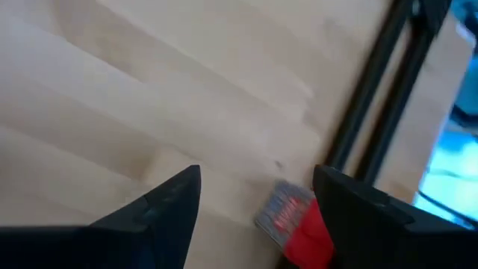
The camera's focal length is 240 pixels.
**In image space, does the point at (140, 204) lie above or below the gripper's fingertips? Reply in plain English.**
In the camera image, the point at (140, 204) is below the gripper's fingertips.

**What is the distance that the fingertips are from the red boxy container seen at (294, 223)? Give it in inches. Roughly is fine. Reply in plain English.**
The red boxy container seen at (294, 223) is located 6 inches from the end effector's fingertips.

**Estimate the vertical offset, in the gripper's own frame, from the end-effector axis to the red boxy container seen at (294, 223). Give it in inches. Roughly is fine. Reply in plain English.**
The TCP, moving up or down in the end effector's frame to center on the red boxy container seen at (294, 223), needs to go 4 inches down.

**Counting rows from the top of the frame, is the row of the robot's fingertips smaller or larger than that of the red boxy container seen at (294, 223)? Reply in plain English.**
The row number is smaller for the robot's fingertips.

